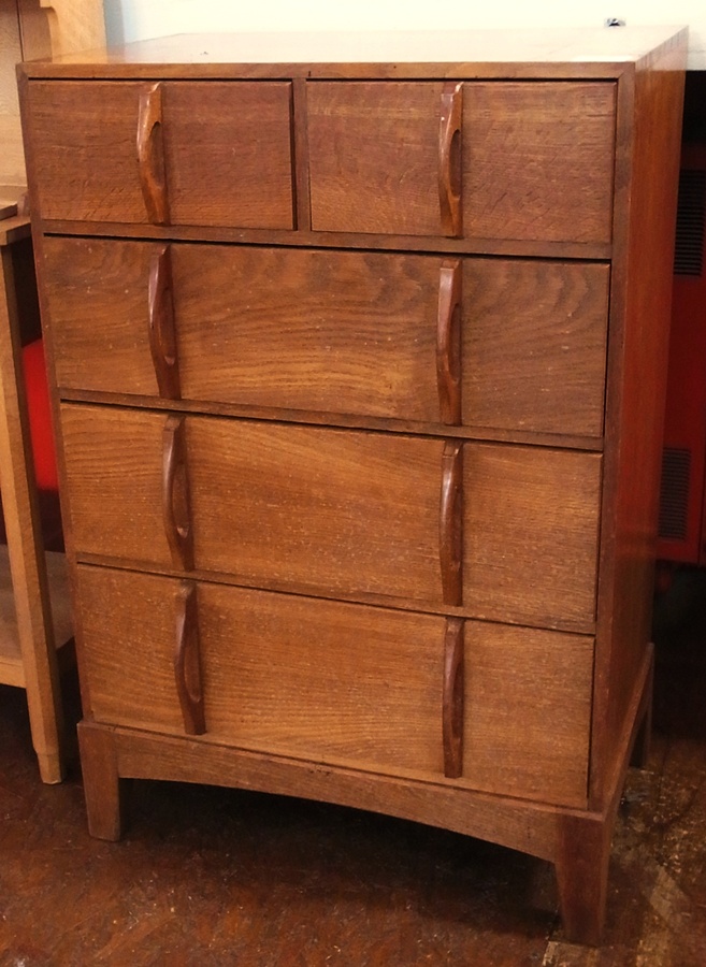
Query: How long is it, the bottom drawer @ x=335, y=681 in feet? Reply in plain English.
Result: About 2 feet.
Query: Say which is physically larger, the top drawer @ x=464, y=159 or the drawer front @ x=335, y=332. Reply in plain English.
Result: In real life, the drawer front.
